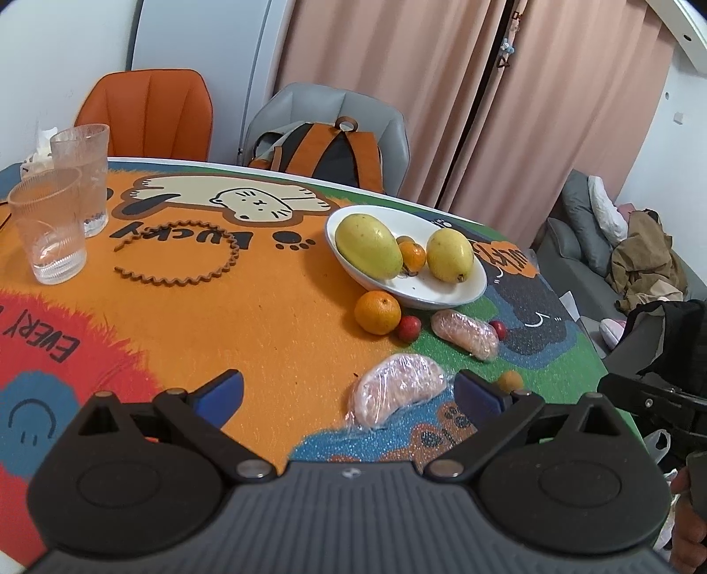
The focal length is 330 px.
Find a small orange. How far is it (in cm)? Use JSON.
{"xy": [376, 311], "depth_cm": 29.5}
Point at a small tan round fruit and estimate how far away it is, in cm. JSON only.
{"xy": [511, 379], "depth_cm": 28.3}
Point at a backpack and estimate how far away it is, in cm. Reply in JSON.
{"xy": [325, 152], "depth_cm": 80.4}
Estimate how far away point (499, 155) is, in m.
1.588
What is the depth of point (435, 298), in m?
0.377
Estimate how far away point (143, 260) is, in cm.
30.3
